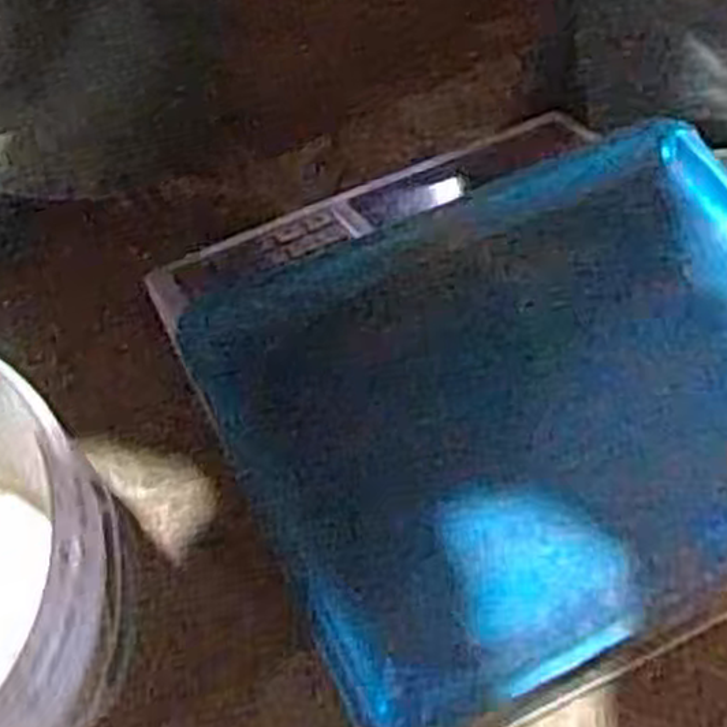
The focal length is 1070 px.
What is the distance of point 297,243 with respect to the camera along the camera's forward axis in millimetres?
679

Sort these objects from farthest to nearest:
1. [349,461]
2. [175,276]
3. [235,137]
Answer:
[235,137], [175,276], [349,461]

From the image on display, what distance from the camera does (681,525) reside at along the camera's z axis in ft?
1.843

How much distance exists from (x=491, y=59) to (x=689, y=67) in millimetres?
227

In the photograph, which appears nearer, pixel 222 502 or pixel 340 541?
pixel 340 541

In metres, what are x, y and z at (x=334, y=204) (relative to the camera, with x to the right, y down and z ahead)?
(-0.020, -0.107, 0.716)

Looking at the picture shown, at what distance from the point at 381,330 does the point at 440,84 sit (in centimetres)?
30.6

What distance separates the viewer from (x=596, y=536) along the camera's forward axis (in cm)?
55.6

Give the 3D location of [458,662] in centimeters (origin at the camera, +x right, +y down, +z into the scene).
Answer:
(4.1, 13.6, 52.4)

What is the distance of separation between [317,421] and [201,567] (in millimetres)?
133

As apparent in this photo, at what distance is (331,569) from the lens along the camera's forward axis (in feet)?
1.763

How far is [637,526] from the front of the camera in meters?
0.559

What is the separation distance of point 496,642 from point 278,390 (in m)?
0.168

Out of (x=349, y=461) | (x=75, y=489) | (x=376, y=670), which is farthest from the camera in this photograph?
(x=349, y=461)

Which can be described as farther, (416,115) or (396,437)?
(416,115)

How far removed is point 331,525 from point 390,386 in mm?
88

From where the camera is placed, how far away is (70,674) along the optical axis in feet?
1.406

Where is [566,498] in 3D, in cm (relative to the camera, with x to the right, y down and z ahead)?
(9.9, 6.5, 56.3)

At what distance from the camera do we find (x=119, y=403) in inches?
26.23

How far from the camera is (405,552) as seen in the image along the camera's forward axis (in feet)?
1.779

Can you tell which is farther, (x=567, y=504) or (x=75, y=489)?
(x=567, y=504)

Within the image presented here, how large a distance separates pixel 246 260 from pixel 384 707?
281 millimetres

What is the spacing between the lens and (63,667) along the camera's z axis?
41.8 cm
